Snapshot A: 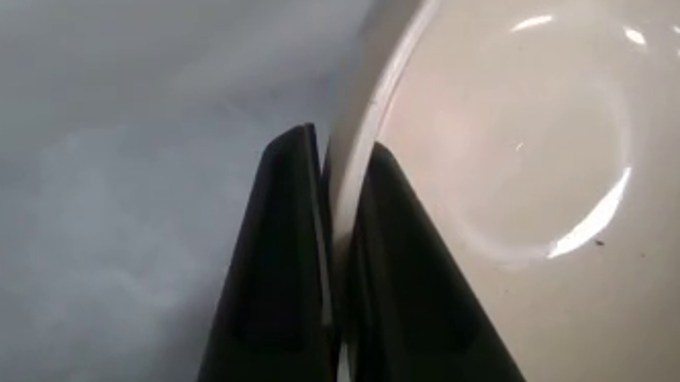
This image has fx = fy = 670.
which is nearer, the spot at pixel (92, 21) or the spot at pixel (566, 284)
The spot at pixel (566, 284).
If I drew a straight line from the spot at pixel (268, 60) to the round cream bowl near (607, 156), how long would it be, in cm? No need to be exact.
About 35 centimeters.
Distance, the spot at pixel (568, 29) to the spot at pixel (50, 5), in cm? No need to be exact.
About 21 centimeters.
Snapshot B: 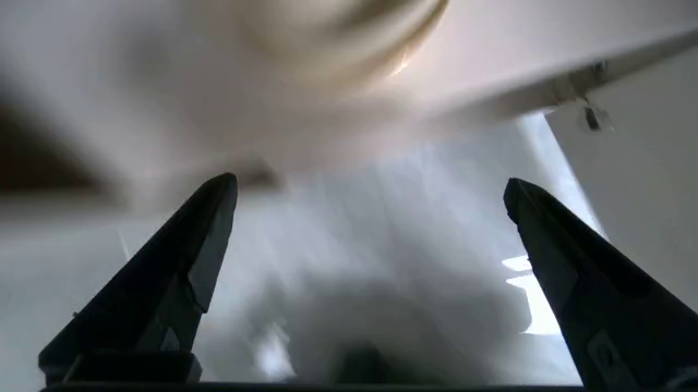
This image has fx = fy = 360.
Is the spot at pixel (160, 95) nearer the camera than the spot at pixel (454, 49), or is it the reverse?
The spot at pixel (454, 49).
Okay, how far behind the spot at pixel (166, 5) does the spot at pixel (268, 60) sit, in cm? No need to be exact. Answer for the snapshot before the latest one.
About 17 centimeters.
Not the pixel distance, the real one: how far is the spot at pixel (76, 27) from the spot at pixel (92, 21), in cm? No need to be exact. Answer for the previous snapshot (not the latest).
About 1 centimeter.
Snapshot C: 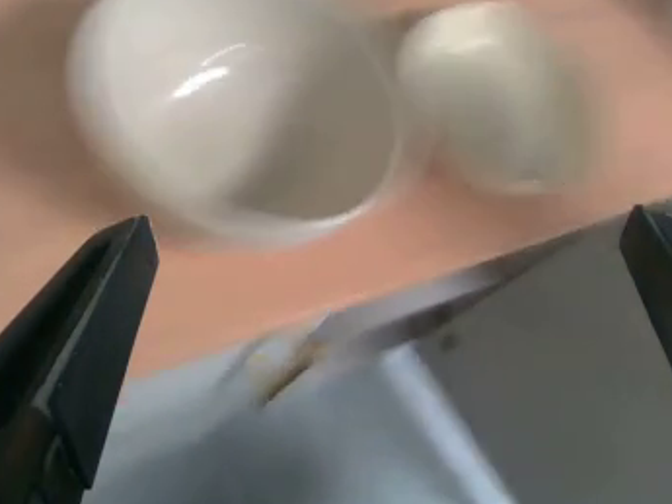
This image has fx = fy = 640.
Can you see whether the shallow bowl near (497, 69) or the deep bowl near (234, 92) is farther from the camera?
The shallow bowl.
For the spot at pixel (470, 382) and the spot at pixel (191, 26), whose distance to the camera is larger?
The spot at pixel (470, 382).
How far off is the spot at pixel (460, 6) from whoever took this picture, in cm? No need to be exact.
About 42 centimeters.
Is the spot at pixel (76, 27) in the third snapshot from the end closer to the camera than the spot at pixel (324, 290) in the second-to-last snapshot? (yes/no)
Yes.
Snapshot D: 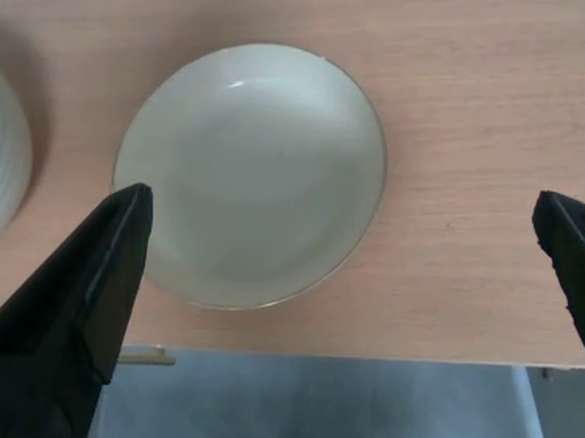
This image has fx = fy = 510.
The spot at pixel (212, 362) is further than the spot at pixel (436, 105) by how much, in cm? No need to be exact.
About 75 centimeters.
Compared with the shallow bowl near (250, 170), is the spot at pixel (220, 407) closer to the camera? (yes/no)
No.
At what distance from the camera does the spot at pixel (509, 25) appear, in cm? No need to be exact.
About 28 centimeters.
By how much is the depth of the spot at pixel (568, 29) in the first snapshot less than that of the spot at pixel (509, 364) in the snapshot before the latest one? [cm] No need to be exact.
72 centimeters.
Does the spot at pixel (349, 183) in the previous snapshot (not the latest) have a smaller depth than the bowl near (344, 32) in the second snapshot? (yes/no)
No.
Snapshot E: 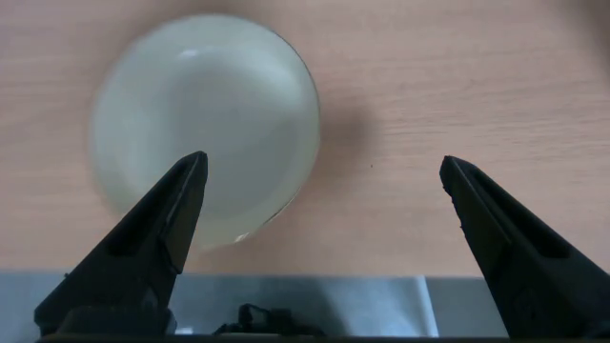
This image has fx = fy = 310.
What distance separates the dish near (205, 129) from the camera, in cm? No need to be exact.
About 20 centimeters.
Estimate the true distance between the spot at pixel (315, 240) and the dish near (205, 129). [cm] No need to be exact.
About 10 centimeters.
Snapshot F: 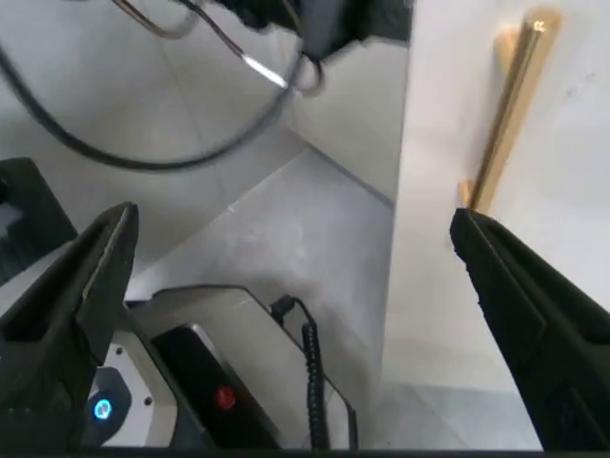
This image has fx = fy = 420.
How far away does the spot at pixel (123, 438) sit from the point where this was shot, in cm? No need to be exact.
About 39 centimeters.
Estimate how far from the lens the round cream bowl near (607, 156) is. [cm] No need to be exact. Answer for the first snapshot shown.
About 18 centimeters.
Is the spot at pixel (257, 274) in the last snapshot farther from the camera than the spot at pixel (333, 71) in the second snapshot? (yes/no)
Yes.
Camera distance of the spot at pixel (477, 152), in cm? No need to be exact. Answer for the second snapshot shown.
About 60 centimeters.
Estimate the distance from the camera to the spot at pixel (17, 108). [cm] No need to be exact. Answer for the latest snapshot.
About 61 centimeters.
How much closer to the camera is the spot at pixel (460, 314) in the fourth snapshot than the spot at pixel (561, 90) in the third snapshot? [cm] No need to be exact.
21 centimeters.
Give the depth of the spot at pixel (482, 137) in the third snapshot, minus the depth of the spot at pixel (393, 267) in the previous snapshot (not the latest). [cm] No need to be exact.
22 centimeters.
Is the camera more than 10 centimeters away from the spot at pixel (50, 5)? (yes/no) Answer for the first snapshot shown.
Yes.
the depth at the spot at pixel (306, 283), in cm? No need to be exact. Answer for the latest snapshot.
About 89 centimeters.
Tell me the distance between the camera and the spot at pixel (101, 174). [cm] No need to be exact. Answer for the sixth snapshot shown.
About 78 centimeters.
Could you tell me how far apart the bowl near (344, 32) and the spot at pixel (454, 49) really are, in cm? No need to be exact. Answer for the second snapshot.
About 7 centimeters.
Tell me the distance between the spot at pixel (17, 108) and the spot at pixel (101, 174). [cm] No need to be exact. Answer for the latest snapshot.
About 19 centimeters.
